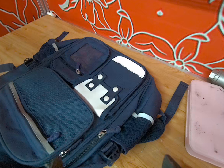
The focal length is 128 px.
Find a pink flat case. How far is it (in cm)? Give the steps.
Location: (208, 120)
Edges: (199, 80), (212, 164)
Apparent span = √((212 − 199)² + (164 − 80)²) = 85 px
Real span ≈ 20.1 cm
Distance = focal length × real span / apparent span = 128 × 20.1 / 85 = 30.3 cm
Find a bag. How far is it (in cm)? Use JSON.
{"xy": [44, 112], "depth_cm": 27.9}
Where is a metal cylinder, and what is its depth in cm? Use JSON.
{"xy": [222, 79], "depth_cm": 36.4}
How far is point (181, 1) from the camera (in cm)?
35.5
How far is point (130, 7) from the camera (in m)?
0.45
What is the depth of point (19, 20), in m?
0.65
